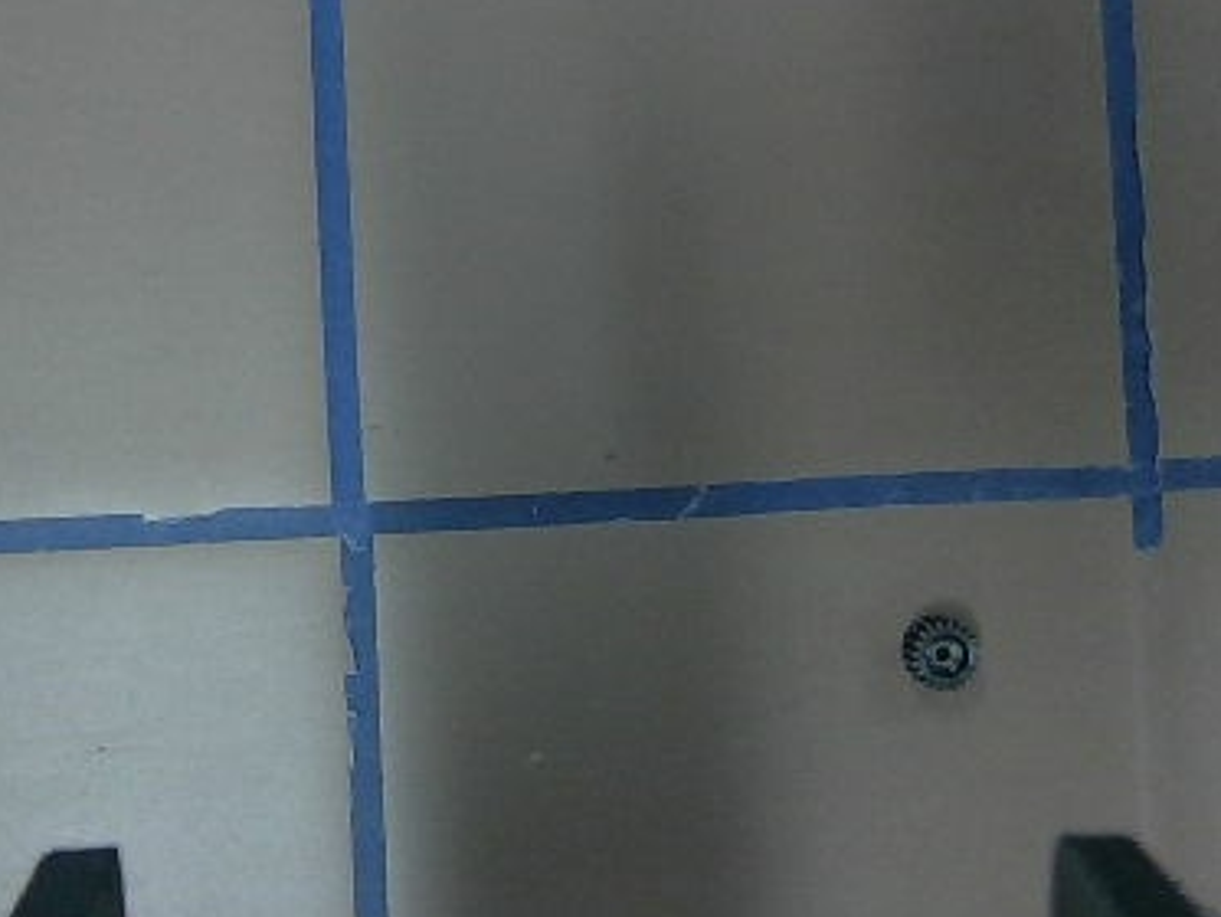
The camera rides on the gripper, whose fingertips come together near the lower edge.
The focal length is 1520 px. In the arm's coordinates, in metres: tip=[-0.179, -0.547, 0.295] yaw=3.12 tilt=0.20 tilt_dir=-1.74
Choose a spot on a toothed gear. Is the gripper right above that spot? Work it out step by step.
Toothed gear: at (944, 650)
Spot straight below the gripper: (483, 604)
Offset right in the picture ≈ 0.139 m
Offset up in the picture ≈ -0.016 m
Picture right, in the arm's axes = (cos(yaw), sin(yaw)) = (cos(3.12), sin(3.12)) = (-1.000, 0.022)
Picture up, in the arm's axes = (-sin(yaw), cos(yaw)) = (-0.022, -1.000)
Move = offset right × picture right + offset up × picture up = 0.139 × (-1.000, 0.022) + (-0.016) × (-0.022, -1.000) = (-0.139, 0.019) m
New position = tip + move = (-0.179, -0.547) + (-0.139, 0.019) = (-0.318, -0.528) m
Length of the move = √((-0.139)² + 0.019²) = 0.140 m
Lined up (within 0.02 m)? 0.140 ≥ 0.02, so no
